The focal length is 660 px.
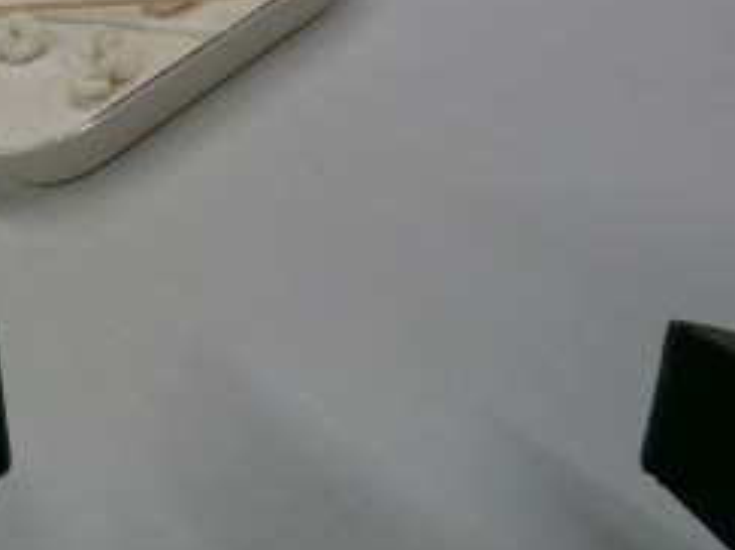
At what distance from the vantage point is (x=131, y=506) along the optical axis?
0.12 meters

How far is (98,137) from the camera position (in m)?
0.17

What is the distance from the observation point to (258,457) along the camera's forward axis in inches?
4.89

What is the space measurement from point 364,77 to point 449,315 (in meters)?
0.09

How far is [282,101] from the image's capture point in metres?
0.20

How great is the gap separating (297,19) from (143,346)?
12.6cm

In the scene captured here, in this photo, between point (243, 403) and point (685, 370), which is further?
point (243, 403)

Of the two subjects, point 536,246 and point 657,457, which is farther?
point 536,246

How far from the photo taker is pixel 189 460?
12.4 centimetres

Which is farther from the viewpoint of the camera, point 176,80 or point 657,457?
point 176,80

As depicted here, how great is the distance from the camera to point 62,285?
156 mm

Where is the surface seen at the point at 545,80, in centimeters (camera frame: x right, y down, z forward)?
(4.9, -5.4, 19.5)

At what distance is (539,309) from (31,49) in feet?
0.63

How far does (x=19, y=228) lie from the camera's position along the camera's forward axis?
171 millimetres

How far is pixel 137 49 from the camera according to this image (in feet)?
0.72

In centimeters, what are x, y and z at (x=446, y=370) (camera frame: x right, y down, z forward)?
(1.5, 1.9, 13.5)

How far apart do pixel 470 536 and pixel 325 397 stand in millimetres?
37

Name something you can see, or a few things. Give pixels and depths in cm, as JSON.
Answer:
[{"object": "tray", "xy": [80, 161], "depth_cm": 17.5}]
